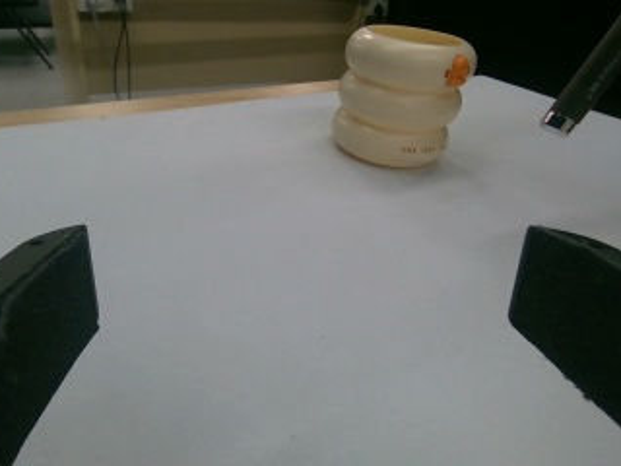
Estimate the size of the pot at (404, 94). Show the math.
True span ≈ 9.8 cm
Edge pixels: (340, 85), (460, 108)
Apparent span = √((460 - 340)² + (108 - 85)²) = 122 px
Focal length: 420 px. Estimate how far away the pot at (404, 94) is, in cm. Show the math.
Distance = focal length · true span / apparent span = 420 · 9.8 / 122 = 33.7 cm
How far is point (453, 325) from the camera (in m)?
0.21
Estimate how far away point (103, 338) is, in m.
0.19
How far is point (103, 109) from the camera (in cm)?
46.9
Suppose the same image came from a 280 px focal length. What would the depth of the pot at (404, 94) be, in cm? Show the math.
Distance = focal length · true span / apparent span = 280 · 9.8 / 122 = 22.5 cm
